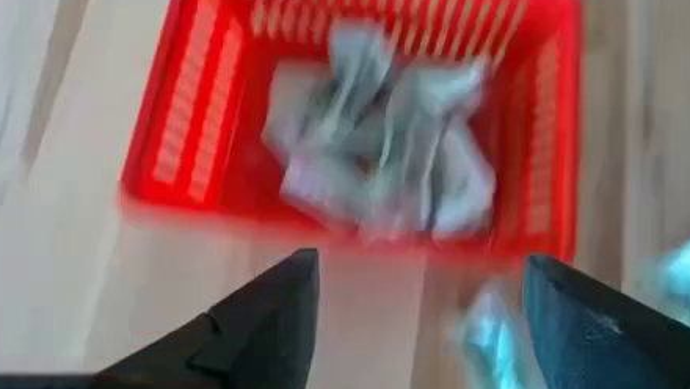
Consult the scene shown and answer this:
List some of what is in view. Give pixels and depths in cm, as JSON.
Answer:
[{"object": "table", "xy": [419, 328], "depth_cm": 21.6}]

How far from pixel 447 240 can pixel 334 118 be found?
0.073 m

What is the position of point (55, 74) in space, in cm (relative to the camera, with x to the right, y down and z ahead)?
(-13.7, -5.7, 25.0)

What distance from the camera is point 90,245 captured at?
0.229 meters

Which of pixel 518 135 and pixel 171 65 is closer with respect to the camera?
pixel 171 65

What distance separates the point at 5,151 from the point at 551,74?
24.1 centimetres

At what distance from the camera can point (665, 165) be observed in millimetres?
231

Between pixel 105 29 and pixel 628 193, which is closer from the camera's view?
pixel 628 193

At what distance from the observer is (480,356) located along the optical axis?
0.208 metres

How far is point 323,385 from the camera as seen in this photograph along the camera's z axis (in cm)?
21.2

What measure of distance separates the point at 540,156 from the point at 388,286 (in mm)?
84

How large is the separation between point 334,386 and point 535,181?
0.117m

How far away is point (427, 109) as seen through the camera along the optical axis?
8.57 inches

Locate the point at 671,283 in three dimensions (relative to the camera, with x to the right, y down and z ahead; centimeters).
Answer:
(14.5, 3.9, 21.4)

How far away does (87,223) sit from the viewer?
23.1 cm

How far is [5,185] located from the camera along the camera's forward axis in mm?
237

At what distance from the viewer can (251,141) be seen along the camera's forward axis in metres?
0.236

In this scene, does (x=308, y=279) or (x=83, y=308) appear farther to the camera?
(x=83, y=308)
